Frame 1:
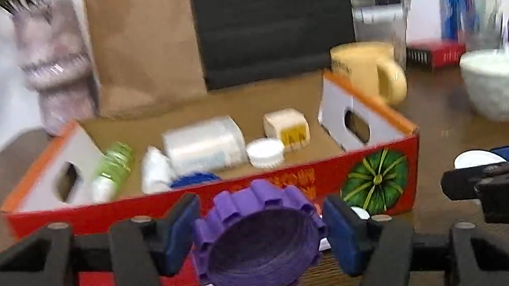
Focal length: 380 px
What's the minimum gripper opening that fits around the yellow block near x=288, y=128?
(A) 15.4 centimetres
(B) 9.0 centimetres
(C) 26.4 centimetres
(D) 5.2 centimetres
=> (D)
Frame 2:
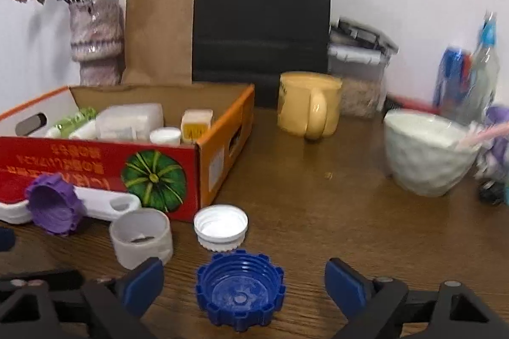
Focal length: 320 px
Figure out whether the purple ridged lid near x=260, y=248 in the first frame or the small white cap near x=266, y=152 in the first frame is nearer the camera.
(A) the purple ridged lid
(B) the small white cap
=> (A)
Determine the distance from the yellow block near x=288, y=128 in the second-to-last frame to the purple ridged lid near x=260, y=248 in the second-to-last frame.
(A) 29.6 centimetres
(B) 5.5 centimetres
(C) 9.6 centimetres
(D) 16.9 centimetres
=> (A)
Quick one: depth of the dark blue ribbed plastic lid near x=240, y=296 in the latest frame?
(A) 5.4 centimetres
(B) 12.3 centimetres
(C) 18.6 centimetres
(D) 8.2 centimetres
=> (C)
